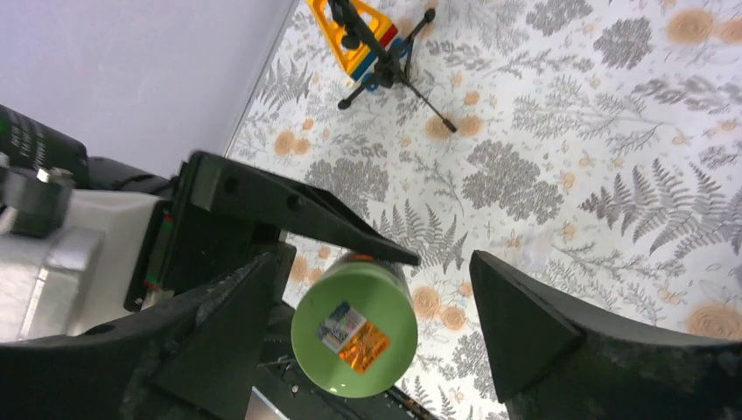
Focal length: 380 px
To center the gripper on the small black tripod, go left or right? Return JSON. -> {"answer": "right"}
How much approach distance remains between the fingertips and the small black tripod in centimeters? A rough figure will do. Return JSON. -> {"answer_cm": 39}
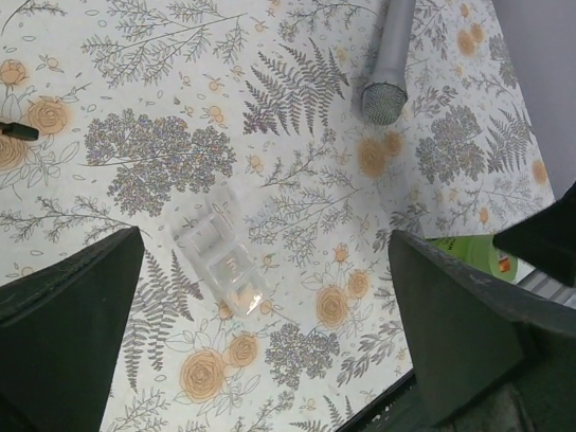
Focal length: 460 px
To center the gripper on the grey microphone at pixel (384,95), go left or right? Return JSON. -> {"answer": "right"}
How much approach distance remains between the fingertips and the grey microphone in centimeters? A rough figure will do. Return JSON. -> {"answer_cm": 31}
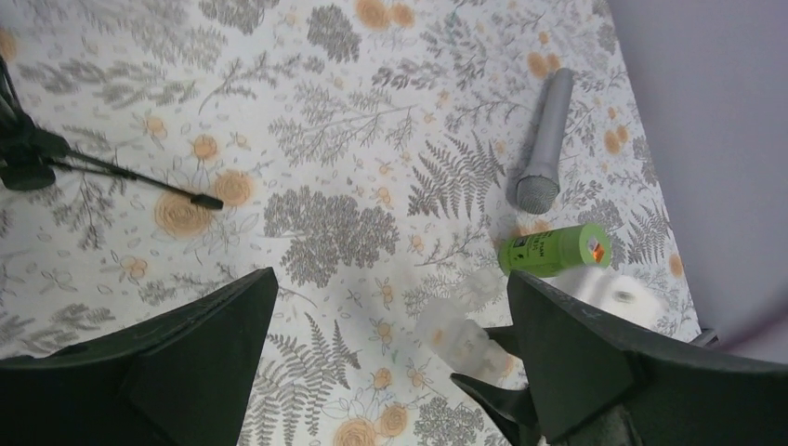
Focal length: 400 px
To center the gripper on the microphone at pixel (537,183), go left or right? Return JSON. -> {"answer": "right"}
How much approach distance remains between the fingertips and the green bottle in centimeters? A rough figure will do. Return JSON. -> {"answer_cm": 16}
